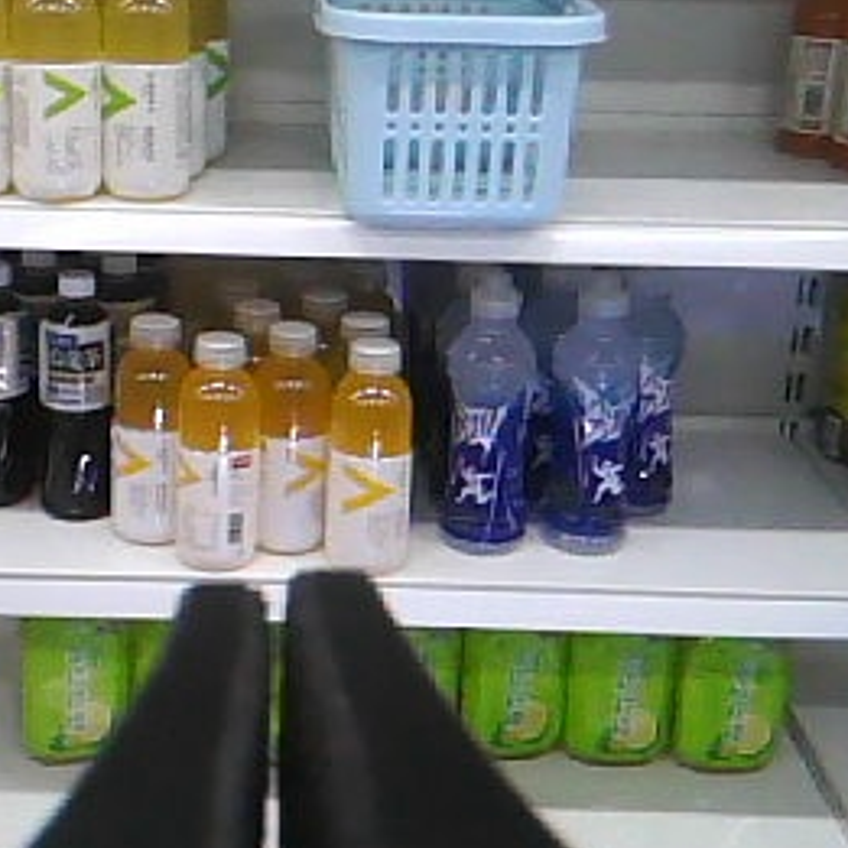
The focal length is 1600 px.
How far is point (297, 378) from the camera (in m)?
1.25
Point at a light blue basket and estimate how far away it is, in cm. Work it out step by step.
Pixel: (453, 66)
Edges: (333, 77), (576, 77)
Size in the image = 576 − 333 = 243 px
Physical size ≈ 16.6 cm
Distance = focal length × physical size / size in the image = 1600 × 16.6 / 243 = 109.3 cm
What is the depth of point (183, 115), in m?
1.18
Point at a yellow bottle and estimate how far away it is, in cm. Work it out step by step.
Pixel: (375, 407)
Edges: (329, 454), (411, 454)
Size in the image = 411 − 329 = 82 px
Physical size ≈ 6.2 cm
Distance = focal length × physical size / size in the image = 1600 × 6.2 / 82 = 121.0 cm
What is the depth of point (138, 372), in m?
1.27
